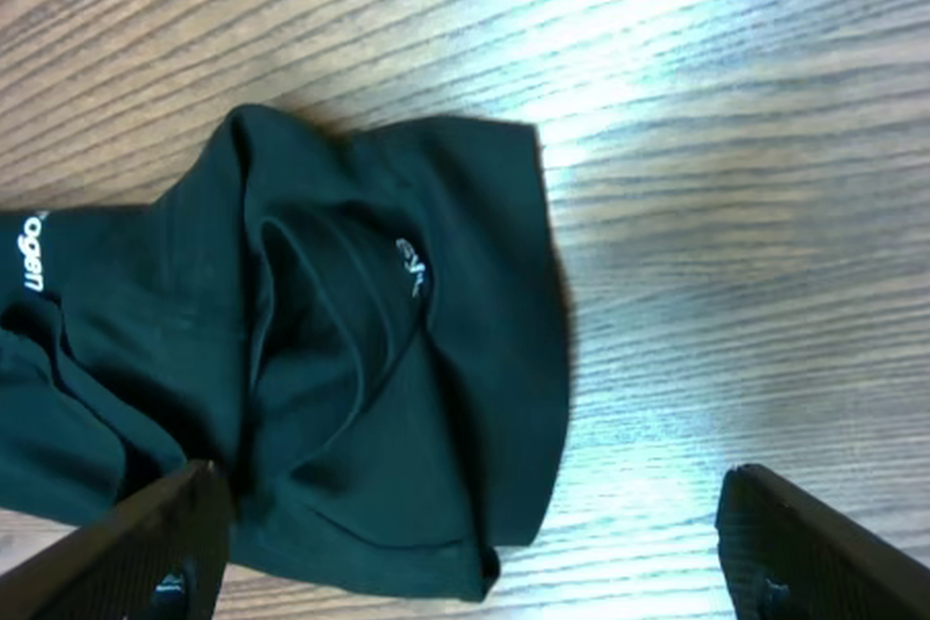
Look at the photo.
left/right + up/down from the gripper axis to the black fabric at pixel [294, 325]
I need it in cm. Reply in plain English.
It's 6.8 centimetres to the left and 5.8 centimetres down in the gripper's frame.
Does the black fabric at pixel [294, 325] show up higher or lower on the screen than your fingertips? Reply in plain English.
The black fabric at pixel [294, 325] is higher in the shot.
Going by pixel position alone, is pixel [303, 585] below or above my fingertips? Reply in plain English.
Pixel [303, 585] appears below the fingertips in the photo.
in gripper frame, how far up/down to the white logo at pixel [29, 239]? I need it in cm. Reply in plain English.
The up/down move of the end effector in its own frame that lines it up with the white logo at pixel [29, 239] is 4.2 centimetres down.
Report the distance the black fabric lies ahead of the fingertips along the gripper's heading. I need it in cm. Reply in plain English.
Around 14.5 centimetres to go.
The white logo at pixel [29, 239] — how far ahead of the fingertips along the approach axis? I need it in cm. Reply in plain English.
About 19.1 centimetres.
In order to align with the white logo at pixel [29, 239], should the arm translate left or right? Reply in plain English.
Confirmed: left.
